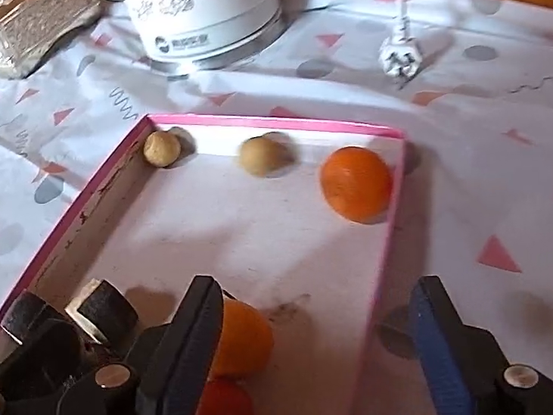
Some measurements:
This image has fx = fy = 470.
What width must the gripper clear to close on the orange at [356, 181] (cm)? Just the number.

3.7

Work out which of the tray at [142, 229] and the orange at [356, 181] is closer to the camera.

orange

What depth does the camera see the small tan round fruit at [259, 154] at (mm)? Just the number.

291

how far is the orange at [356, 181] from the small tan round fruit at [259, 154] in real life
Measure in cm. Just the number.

7.8

